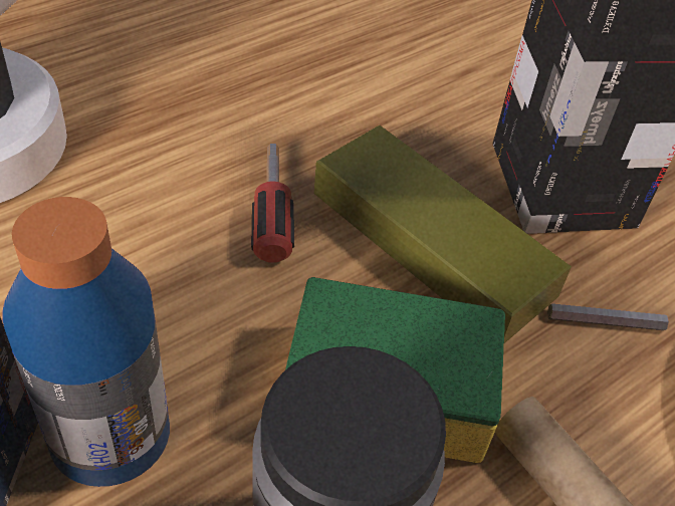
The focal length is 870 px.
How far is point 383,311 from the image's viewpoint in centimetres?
39.9

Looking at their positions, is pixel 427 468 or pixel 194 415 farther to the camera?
pixel 194 415

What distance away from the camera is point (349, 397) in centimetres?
28.5

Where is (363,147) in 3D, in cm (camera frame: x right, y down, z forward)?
(1.4, -6.0, 49.1)

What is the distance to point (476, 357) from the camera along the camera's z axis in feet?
1.267

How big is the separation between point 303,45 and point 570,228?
22.5cm

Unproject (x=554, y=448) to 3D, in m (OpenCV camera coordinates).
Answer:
(0.095, 0.085, 0.375)

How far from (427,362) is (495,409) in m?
0.036

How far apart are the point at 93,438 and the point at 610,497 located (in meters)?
0.212

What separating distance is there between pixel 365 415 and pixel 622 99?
23.2 centimetres

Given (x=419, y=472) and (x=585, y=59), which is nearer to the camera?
(x=419, y=472)

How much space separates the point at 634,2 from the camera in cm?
38.0

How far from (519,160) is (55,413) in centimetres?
28.8

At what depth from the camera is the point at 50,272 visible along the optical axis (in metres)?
0.287

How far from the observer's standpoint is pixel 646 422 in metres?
0.417

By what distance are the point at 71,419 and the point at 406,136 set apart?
28.5cm

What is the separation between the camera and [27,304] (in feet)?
0.992

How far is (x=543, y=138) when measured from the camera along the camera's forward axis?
1.499 feet

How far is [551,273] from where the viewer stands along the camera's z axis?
0.439 m

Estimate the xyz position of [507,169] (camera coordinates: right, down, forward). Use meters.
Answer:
(0.101, -0.050, 0.516)
